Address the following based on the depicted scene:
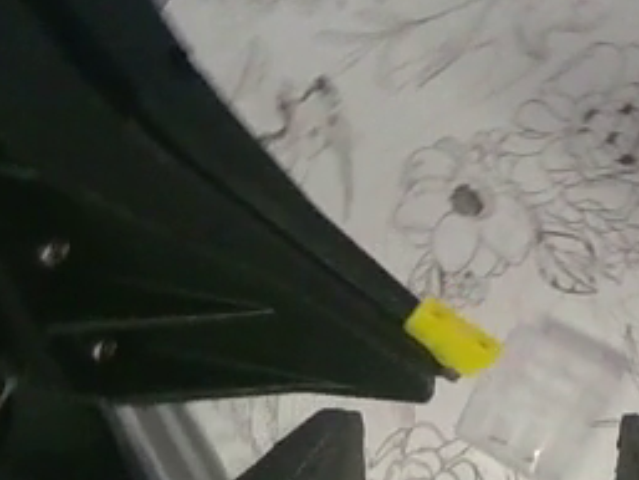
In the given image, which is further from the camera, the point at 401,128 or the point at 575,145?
the point at 401,128

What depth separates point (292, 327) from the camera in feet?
0.666

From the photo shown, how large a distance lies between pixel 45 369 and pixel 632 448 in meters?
0.136

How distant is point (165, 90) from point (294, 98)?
41.5 centimetres

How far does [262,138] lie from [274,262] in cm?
41.9

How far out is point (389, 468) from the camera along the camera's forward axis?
45.5 centimetres

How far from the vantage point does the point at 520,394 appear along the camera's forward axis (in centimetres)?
43.1

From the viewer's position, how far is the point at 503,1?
0.546 m

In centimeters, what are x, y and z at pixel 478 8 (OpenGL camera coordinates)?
(9.0, 13.0, -55.5)

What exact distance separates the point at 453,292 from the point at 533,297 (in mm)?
44

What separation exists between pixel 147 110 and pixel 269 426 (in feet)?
1.106

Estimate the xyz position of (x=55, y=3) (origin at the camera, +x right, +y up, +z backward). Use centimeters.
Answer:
(-4.5, 4.1, -18.7)

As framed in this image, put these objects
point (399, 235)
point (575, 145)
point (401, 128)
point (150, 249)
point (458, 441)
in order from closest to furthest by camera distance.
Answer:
1. point (150, 249)
2. point (458, 441)
3. point (575, 145)
4. point (399, 235)
5. point (401, 128)

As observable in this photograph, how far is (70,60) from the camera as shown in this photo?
19.2 cm

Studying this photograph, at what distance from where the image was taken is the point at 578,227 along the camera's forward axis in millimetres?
453

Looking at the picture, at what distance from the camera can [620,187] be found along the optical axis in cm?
44.8

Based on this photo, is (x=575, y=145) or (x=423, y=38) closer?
(x=575, y=145)

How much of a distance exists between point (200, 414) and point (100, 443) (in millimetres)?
58

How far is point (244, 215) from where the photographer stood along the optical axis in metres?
0.197

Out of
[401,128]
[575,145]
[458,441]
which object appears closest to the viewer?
[458,441]

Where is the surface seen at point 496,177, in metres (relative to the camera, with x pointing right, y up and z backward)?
(0.090, 0.032, -0.494)

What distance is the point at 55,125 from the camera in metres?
0.182
